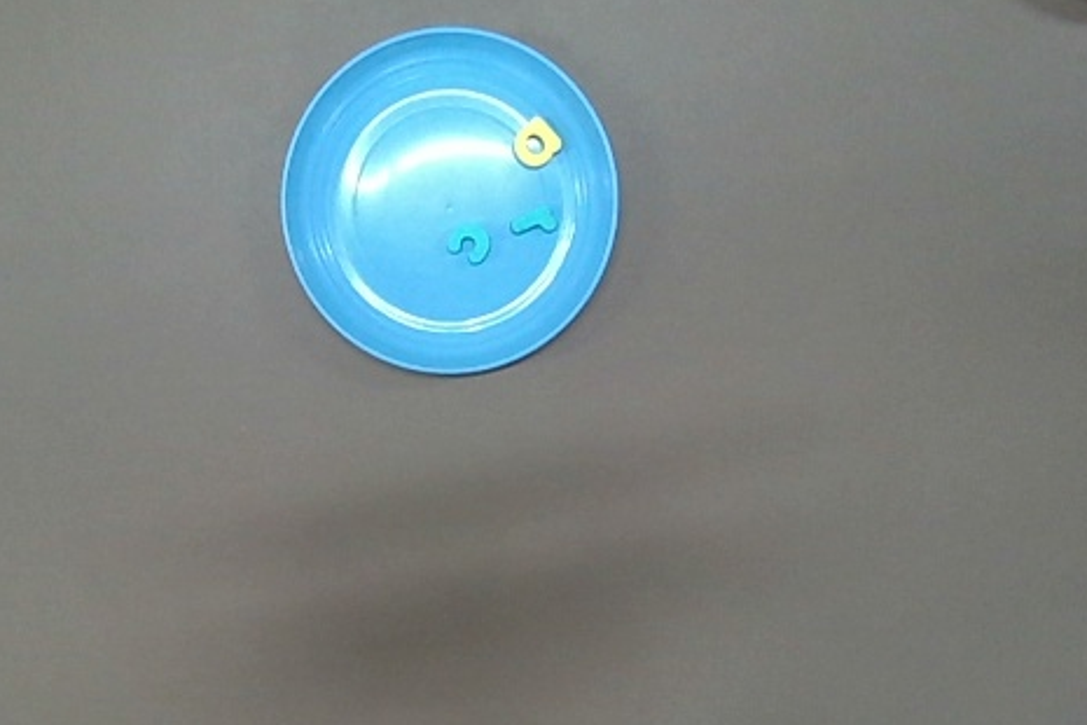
The blue plate at column 403, row 284 measures 198 millimetres across.
Relative to the camera, the blue plate at column 403, row 284 sits at a depth of 554 millimetres.
